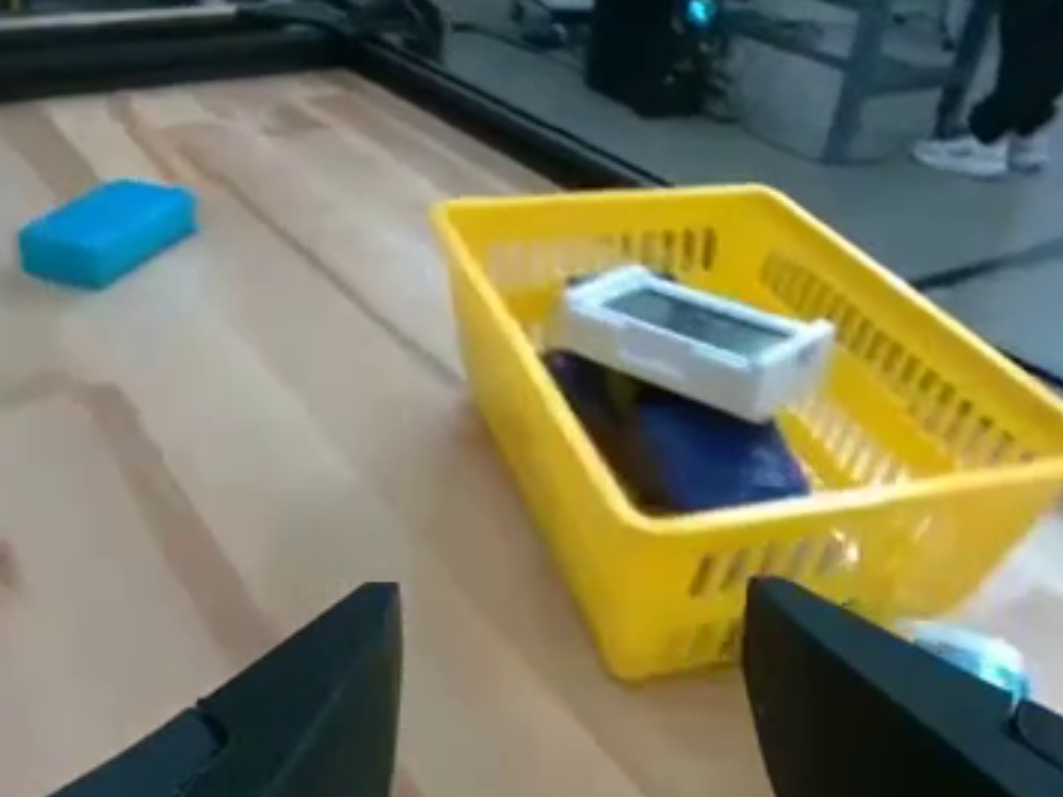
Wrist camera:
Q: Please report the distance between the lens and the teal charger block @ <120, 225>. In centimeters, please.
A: 35.5 centimeters, roughly.
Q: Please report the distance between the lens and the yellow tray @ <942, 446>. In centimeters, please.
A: 23.6 centimeters, roughly.
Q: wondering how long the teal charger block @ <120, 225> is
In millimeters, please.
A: My estimate is 68 millimeters.
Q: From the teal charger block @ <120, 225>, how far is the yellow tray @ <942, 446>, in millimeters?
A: Just about 286 millimeters.
